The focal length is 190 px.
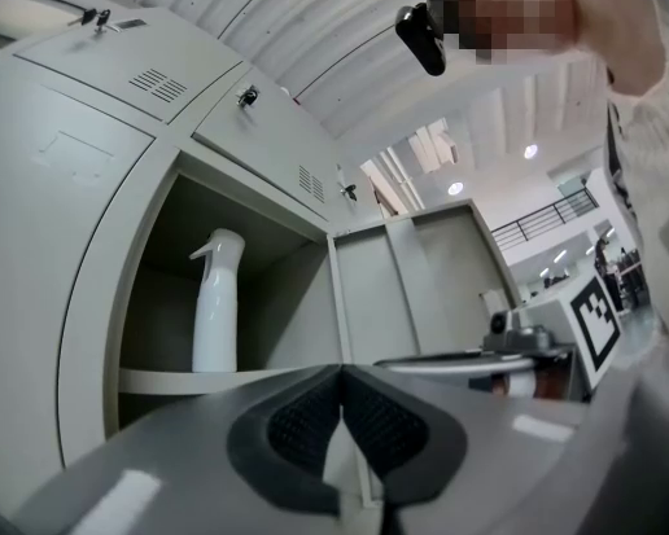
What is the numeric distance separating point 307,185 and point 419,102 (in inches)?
60.46

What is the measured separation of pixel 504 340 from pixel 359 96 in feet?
6.032

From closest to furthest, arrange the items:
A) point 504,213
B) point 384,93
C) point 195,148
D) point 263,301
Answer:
1. point 195,148
2. point 263,301
3. point 384,93
4. point 504,213

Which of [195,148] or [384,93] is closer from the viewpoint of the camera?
[195,148]

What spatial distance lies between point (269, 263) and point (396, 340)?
0.320m

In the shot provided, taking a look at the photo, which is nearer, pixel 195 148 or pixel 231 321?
pixel 195 148

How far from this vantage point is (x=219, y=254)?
10.24 inches

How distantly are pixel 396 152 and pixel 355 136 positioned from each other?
342.3 cm

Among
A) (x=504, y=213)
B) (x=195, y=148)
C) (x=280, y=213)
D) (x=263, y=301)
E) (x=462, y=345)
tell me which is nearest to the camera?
(x=195, y=148)

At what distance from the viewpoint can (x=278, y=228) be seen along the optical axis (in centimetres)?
31.7

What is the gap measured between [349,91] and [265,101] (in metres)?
1.397

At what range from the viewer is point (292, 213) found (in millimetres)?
279

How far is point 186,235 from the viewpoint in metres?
0.292

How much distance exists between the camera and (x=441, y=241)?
28.6cm

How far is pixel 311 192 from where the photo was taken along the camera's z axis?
0.345m

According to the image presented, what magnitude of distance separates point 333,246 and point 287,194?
111 millimetres

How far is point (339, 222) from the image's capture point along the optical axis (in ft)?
1.266

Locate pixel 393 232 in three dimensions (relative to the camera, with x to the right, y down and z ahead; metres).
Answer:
(0.093, -0.056, 0.301)

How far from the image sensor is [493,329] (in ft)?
0.492

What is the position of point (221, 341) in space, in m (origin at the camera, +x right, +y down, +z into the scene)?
(-0.141, 0.092, 0.214)

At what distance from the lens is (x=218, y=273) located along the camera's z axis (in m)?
0.250

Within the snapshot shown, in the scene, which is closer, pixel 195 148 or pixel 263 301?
pixel 195 148

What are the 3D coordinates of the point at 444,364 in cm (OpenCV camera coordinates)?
(7.5, 6.6, 11.6)
